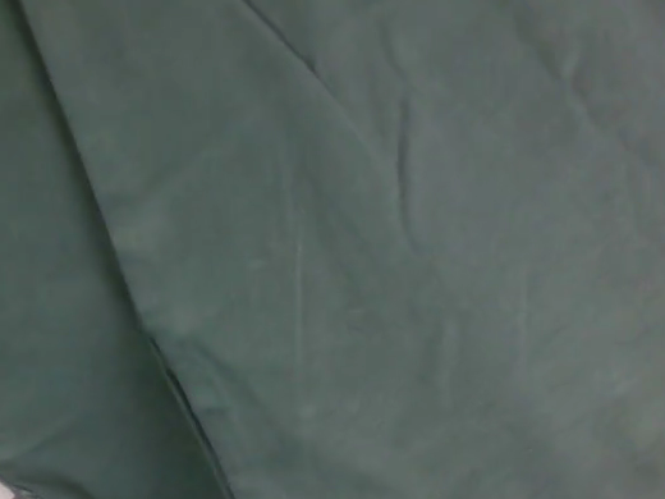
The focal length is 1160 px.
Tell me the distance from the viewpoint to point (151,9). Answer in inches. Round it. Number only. 14
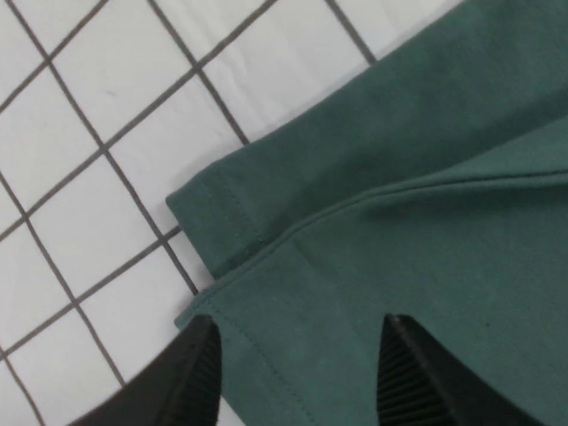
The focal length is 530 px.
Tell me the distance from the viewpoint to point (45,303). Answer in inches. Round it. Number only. 8
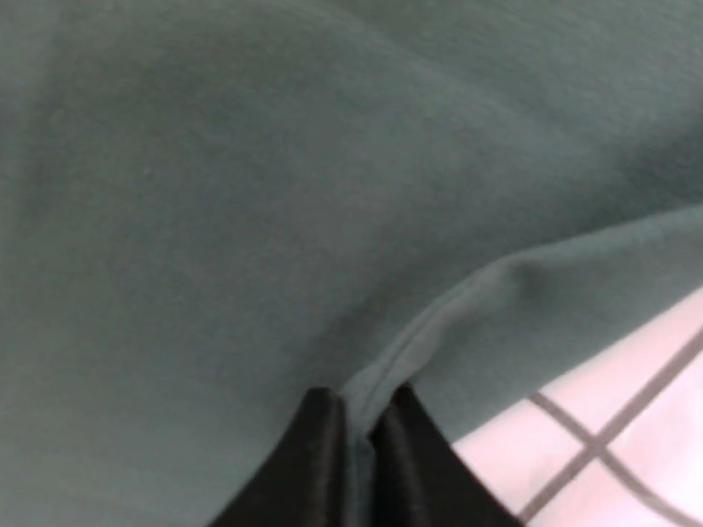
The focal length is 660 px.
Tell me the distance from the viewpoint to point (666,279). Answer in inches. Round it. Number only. 4
